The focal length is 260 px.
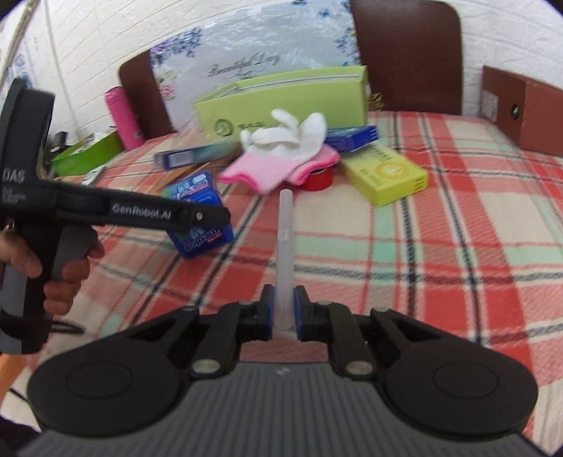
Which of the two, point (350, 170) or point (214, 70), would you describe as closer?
point (350, 170)

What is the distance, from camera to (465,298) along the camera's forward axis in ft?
0.483

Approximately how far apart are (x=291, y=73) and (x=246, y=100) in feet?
0.524

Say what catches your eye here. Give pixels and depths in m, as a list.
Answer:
- pink bottle [123, 118]: 0.585 m
- yellow box [387, 174]: 0.248 m
- plaid cloth [457, 229]: 0.198 m
- translucent plastic tube [285, 246]: 0.159 m
- dark blue box [352, 137]: 0.270 m
- red tape roll [318, 179]: 0.276 m

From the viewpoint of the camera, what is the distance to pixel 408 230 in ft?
0.689

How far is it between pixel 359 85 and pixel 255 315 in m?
0.321

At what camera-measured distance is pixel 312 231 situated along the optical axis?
23.4 cm

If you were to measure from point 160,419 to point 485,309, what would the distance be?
0.194 metres

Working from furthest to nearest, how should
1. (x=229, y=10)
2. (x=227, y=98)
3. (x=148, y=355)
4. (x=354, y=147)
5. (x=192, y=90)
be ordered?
1. (x=192, y=90)
2. (x=229, y=10)
3. (x=227, y=98)
4. (x=354, y=147)
5. (x=148, y=355)

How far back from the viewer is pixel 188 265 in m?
0.227

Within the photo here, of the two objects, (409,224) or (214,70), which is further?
(214,70)

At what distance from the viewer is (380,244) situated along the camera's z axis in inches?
8.08

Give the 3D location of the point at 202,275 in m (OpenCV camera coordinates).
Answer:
(-0.069, 0.041, 0.215)

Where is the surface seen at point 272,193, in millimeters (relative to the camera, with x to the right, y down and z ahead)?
(-11, -38, 291)

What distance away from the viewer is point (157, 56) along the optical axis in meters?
0.496

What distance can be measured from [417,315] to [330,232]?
0.107 m

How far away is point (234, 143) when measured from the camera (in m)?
0.351

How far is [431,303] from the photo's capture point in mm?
153
